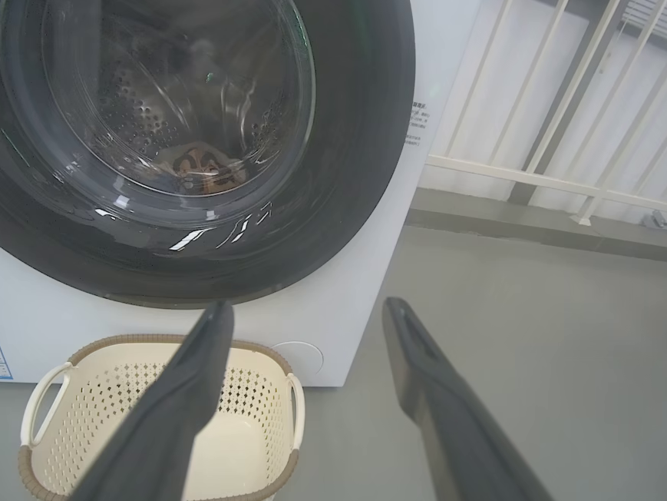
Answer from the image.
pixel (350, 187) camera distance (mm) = 392
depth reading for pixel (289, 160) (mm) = 410
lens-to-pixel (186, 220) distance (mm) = 436
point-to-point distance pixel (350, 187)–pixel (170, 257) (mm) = 213
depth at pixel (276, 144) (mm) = 409
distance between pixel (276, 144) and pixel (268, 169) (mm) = 30
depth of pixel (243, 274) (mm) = 426
